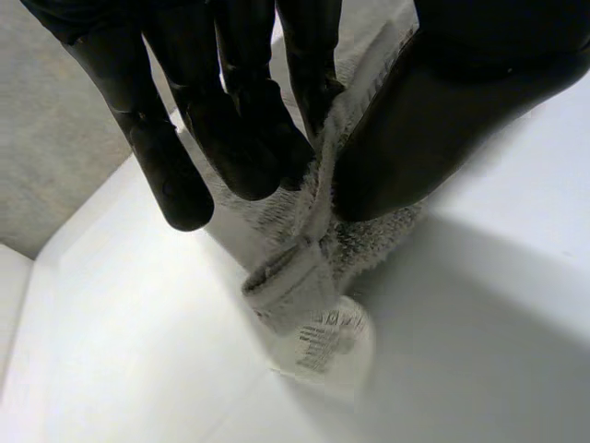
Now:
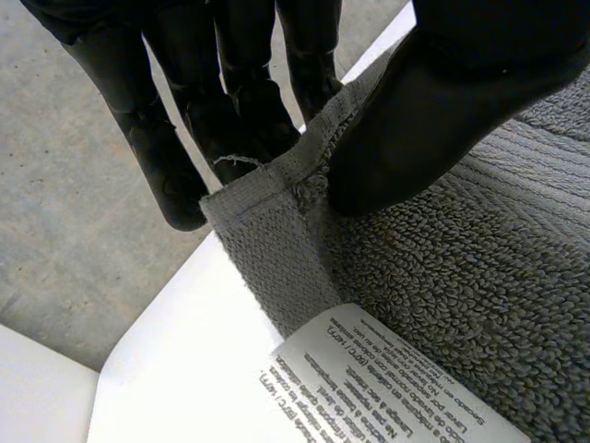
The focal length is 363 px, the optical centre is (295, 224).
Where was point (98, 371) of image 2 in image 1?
[32, 259]
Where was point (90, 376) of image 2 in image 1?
[25, 262]
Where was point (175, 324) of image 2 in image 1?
[101, 215]
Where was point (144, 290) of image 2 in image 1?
[76, 193]
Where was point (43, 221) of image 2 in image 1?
out of view
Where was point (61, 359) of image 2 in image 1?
out of view
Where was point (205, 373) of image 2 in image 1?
[120, 239]
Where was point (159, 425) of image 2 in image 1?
[83, 276]
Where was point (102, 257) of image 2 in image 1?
[36, 160]
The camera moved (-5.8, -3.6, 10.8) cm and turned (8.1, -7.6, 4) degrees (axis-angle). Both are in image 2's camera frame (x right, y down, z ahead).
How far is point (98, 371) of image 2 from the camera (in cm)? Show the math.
Match in image 1: (32, 259)
Lens distortion: small
Without the rotation = (32, 259) rotated by (-8.1, 7.6, -4) degrees = (98, 323)
Disparity in y = 323 - 371 = -48 px
Pixels from centre = 323 - 224 = 99 px
Depth = (focal length × move down - pixels from centre × move ahead) / disparity = (363 × (-3.6) - 99 × 10.8) / (-48) = (-1306.8 - 1069.2) / (-48) = -2376 / (-48) = 49.5 cm
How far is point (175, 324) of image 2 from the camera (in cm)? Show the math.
Match in image 1: (101, 215)
Lens distortion: small
Without the rotation = (101, 215) rotated by (-8.1, 7.6, -4) degrees = (159, 277)
Disparity in y = 277 - 324 = -47 px
Pixels from centre = 277 - 224 = 53 px
Depth = (focal length × move down - pixels from centre × move ahead) / disparity = (363 × (-3.6) - 53 × 10.8) / (-47) = (-1306.8 - 572.4) / (-47) = -1879.2 / (-47) = 40.0 cm
